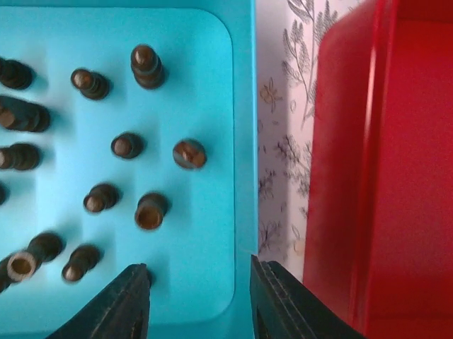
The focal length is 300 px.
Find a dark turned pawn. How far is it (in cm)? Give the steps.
Location: (8, 70)
Edges: (1, 82), (8, 60)
Size in pixels = sqrt((8 - 1)**2 + (82 - 60)**2) = 23 px
True size ~ 1.2 cm
Distance = focal length * true size / size in pixels = 300 * 1.2 / 23 = 15.7 cm
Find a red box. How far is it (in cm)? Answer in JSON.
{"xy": [402, 248], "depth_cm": 18.8}
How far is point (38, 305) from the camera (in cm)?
17.4
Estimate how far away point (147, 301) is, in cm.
9.4
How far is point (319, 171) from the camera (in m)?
0.170
